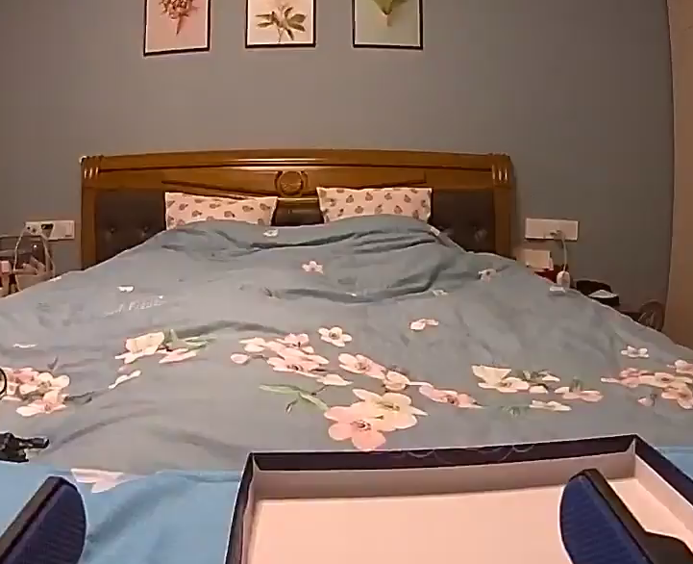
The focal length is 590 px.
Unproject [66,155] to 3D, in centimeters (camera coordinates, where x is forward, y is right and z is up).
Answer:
(237.9, -123.1, 57.4)

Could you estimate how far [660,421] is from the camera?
2.368 feet

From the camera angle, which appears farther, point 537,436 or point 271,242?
point 271,242

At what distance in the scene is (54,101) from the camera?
7.667ft

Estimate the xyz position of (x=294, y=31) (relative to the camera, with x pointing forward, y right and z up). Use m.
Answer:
(2.339, -0.210, 1.059)

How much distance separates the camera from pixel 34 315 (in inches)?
46.94

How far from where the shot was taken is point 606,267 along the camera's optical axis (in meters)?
2.547

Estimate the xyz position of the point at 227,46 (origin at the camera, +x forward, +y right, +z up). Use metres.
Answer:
(2.339, -0.495, 1.001)

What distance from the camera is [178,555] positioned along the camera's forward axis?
310 millimetres

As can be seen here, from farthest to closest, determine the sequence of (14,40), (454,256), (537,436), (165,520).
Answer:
(14,40) → (454,256) → (537,436) → (165,520)

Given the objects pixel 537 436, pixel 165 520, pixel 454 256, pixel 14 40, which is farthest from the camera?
pixel 14 40

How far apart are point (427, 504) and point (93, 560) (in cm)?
22.0

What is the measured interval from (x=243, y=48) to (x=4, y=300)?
1.526 m

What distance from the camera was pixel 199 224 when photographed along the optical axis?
7.069 ft

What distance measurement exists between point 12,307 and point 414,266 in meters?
1.214

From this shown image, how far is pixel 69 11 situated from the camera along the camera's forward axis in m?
2.275

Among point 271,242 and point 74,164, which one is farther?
point 74,164

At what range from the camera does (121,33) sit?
2305 millimetres

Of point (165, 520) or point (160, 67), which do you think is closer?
point (165, 520)

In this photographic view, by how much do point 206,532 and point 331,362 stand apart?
0.561m

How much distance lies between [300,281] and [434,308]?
1.272ft

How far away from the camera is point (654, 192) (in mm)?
2498

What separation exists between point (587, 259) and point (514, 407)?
6.474 feet
